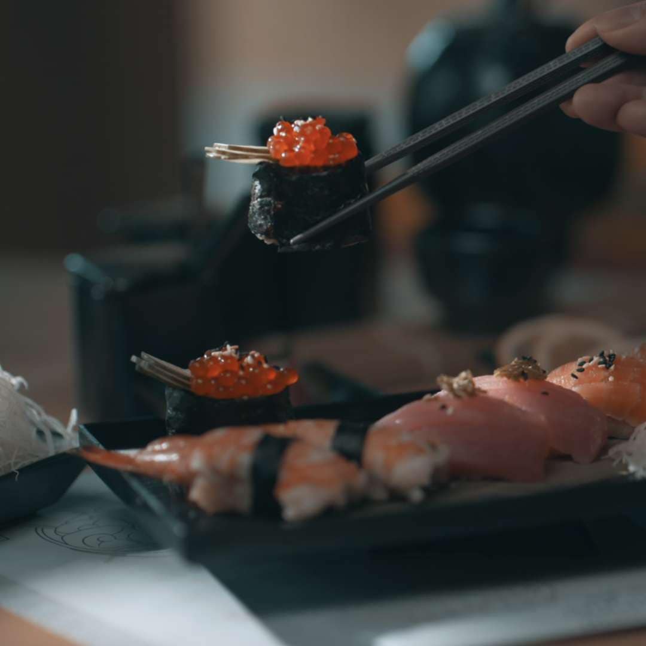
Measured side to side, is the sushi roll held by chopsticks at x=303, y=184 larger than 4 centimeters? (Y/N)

Y

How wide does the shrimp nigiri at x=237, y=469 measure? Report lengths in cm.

2.9 centimeters

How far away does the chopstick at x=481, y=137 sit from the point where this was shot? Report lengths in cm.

61.7 centimeters

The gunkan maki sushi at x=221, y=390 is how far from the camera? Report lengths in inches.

23.9 inches

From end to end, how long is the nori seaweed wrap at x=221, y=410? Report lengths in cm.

4.8 centimeters

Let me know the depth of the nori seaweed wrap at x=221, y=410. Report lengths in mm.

604 millimeters

